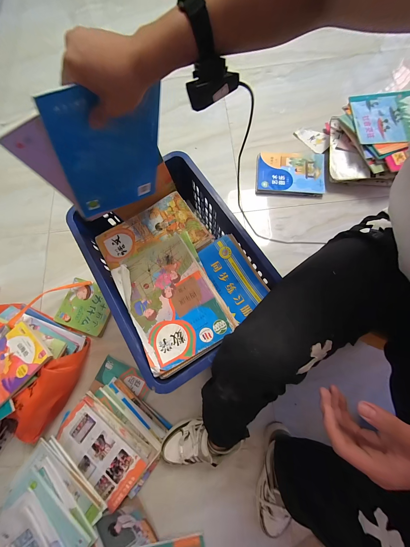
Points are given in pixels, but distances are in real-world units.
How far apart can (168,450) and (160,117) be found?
1333mm

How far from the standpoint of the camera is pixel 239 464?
59.7 centimetres

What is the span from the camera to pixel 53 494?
1.874ft

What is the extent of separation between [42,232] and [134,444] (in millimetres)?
854

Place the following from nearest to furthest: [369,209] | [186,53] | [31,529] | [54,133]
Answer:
[186,53], [54,133], [31,529], [369,209]

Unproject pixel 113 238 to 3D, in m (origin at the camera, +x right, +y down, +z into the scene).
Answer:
(-0.245, -0.093, 0.537)

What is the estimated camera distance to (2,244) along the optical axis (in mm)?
838

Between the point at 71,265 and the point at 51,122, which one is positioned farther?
the point at 71,265

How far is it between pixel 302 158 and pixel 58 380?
1.17 m

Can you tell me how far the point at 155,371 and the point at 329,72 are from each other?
4.756ft

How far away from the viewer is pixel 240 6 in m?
0.23

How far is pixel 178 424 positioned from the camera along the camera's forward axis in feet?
2.06

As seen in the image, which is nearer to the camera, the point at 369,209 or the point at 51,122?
the point at 51,122

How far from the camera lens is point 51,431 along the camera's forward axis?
0.62 meters

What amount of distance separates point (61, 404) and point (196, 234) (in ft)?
2.16

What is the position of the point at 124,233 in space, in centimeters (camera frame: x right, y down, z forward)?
(-21.8, -10.9, 54.2)

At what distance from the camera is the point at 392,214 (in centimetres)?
27.6

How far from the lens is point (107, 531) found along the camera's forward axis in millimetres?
565

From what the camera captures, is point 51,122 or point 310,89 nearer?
point 51,122

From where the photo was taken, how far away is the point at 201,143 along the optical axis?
0.91m

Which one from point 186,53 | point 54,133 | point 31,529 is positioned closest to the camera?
point 186,53

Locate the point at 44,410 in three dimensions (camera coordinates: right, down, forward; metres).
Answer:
(-0.462, 0.395, 0.578)

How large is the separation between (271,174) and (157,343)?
0.77m
